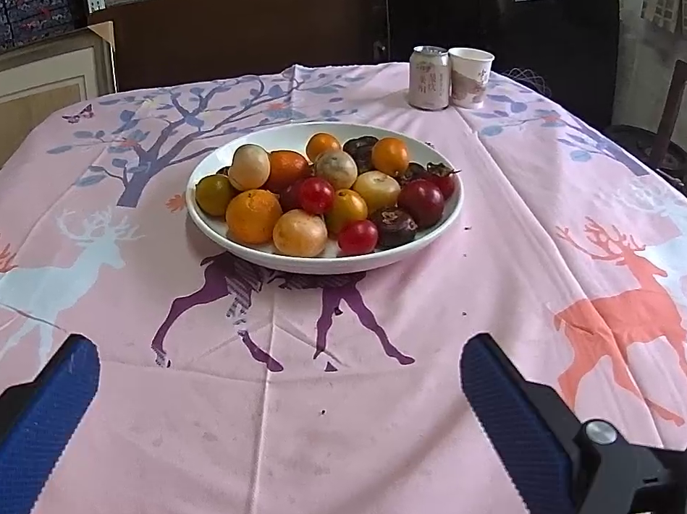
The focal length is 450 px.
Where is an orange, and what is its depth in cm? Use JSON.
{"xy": [255, 211], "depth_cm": 35.9}
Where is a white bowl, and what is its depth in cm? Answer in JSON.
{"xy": [283, 136], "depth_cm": 51.1}
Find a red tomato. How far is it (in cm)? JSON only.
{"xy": [315, 191], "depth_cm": 34.9}
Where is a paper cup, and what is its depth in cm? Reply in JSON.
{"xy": [472, 64], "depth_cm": 59.7}
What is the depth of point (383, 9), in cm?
130.6
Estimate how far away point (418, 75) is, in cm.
62.7
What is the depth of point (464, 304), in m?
0.308
